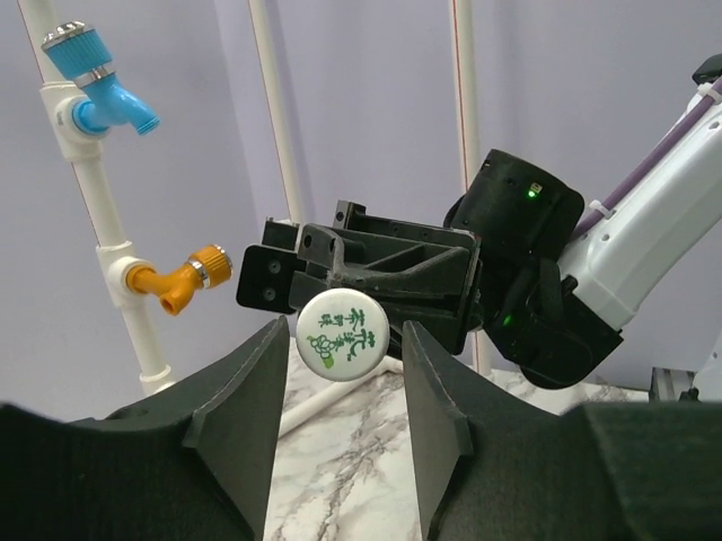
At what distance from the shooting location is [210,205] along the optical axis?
843mm

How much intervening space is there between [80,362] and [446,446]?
74.0 cm

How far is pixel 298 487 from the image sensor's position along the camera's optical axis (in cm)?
54.4

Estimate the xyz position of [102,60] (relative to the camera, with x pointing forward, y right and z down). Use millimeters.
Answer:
(320, -193, -158)

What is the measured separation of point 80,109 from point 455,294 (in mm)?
345

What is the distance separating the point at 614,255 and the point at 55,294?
68.8cm

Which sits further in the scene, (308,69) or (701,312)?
(308,69)

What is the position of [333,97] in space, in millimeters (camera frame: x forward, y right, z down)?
(774, -55, -314)

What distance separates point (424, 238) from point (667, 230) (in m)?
0.176

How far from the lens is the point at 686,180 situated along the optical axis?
0.277m

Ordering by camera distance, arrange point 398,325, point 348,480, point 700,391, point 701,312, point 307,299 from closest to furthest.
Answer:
point 398,325 < point 307,299 < point 700,391 < point 348,480 < point 701,312

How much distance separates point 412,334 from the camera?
131 mm

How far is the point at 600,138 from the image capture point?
1.954ft

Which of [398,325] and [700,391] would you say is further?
[700,391]

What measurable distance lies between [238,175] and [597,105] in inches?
25.50

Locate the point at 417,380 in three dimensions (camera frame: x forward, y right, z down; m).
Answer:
(0.105, 0.013, 0.025)

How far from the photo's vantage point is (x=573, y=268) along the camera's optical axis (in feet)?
0.979

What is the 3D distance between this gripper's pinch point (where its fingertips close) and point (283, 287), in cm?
14.7

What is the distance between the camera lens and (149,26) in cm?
71.1

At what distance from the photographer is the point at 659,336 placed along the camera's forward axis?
2.164ft

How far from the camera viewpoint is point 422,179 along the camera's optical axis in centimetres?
74.9

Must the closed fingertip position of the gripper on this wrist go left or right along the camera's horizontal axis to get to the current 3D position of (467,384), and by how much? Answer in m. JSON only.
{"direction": "right", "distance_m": 0.028}

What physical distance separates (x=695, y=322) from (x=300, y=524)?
1.977ft

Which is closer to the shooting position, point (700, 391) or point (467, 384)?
point (467, 384)

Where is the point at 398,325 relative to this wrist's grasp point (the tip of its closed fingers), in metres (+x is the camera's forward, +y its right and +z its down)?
(0.028, 0.020, 0.001)

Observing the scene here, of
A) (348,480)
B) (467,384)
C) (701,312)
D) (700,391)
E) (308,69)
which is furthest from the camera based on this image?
(308,69)

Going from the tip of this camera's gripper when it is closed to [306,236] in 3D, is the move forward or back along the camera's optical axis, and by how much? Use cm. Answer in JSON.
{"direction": "forward", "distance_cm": 10.7}
